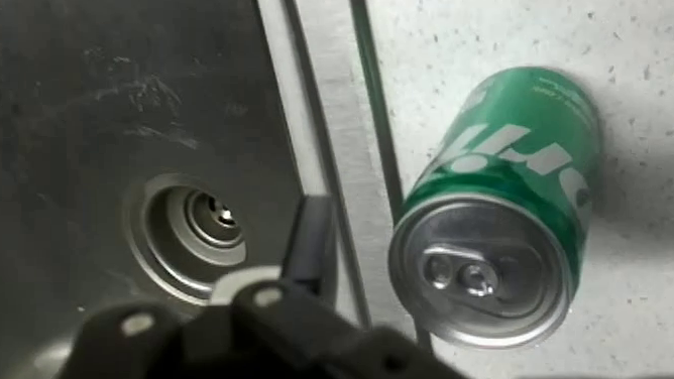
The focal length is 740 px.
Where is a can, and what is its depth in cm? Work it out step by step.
Location: (490, 232)
Endpoints: (411, 190), (589, 221)
Apparent size = sqrt((589 - 411)**2 + (221 - 190)**2) = 181 px
Physical size ~ 5.3 cm
Distance from the camera = focal length * physical size / apparent size = 740 * 5.3 / 181 = 21.7 cm
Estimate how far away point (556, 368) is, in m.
0.35
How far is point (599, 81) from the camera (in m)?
0.28
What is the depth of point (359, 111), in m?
0.32
